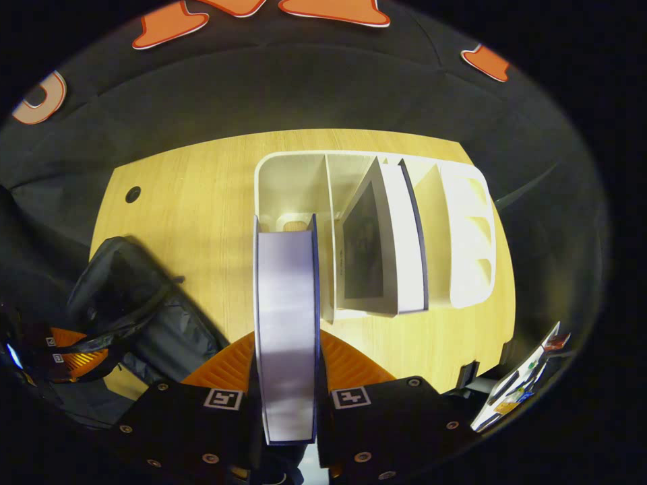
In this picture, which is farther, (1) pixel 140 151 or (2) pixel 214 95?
(1) pixel 140 151

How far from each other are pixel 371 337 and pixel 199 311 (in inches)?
13.01

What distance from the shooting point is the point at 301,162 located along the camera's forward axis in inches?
10.15

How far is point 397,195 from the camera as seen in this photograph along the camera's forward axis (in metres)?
0.181

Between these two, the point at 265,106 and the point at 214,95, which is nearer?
the point at 214,95

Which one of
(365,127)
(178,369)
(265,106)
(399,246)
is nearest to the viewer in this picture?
(399,246)

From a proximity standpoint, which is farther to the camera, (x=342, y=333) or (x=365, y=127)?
(x=365, y=127)

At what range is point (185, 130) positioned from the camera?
0.382 meters

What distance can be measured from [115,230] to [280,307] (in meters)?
0.599

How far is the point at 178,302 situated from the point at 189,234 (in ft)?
0.566

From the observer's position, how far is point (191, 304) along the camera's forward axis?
0.322 metres

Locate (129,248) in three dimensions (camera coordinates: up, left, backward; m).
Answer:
(-0.010, 0.390, -0.309)

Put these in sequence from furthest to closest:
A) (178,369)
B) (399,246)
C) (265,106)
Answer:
(265,106), (178,369), (399,246)

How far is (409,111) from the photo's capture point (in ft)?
1.316

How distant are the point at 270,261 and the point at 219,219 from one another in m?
0.359

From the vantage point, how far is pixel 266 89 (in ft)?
1.017

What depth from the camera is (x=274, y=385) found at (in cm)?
9.4

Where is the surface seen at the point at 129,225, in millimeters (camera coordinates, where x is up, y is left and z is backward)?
(57, 493, -387)

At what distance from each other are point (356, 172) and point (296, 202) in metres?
0.133

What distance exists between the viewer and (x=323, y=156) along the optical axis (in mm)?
248

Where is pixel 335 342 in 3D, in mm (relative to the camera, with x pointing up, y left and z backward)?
(-69, -10, -120)

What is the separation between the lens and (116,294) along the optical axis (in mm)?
274

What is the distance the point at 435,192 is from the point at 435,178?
2.3 centimetres
